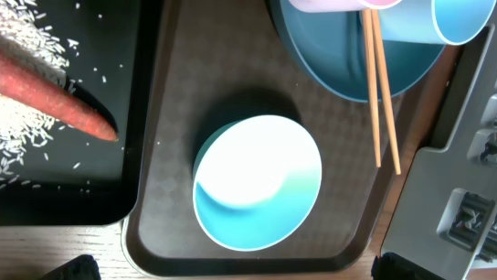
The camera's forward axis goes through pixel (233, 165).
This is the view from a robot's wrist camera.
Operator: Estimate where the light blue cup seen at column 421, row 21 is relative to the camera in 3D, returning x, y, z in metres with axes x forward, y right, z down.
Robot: (0.226, 0.144, -0.110)
